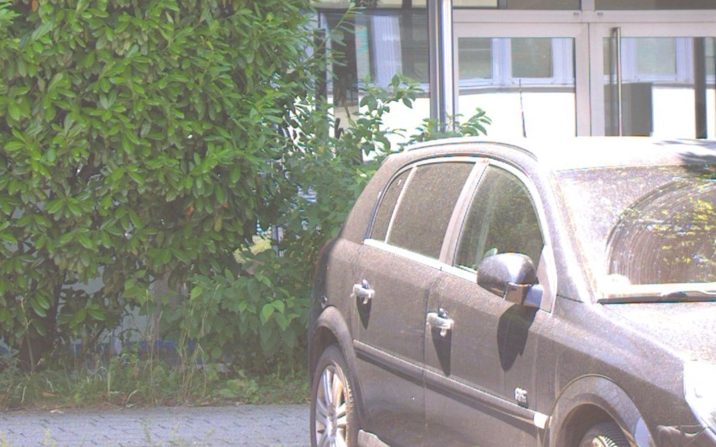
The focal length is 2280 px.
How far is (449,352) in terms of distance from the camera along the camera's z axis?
7.99 meters

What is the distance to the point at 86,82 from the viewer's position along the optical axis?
11686 mm

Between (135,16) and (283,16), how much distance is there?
1.09 metres

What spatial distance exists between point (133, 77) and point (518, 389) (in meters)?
4.84

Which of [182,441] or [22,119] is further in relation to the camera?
[22,119]

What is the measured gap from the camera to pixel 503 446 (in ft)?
24.3

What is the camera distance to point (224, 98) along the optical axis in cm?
1206

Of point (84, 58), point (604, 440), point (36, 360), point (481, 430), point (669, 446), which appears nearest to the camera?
point (669, 446)

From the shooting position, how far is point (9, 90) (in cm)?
1141

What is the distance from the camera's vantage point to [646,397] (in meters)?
6.49

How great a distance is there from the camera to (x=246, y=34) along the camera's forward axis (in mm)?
12208

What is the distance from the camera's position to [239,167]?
1193 cm

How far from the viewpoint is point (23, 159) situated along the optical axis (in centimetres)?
1163

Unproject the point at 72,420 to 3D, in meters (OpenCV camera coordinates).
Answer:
(-1.44, 0.99, 11.48)

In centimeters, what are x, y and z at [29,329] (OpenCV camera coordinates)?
(-177, 57, 1223)

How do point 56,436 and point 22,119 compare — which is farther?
point 22,119

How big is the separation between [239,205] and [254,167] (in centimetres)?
24

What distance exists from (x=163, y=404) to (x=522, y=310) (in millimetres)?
4894

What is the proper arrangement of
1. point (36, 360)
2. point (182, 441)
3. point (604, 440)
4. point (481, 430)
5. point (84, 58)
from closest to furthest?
1. point (604, 440)
2. point (481, 430)
3. point (182, 441)
4. point (84, 58)
5. point (36, 360)

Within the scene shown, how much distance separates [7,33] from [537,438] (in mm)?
4992

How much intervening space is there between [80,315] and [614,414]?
6.99m

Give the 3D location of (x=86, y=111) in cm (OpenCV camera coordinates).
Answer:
(-139, -57, 1161)

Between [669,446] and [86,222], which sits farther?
[86,222]
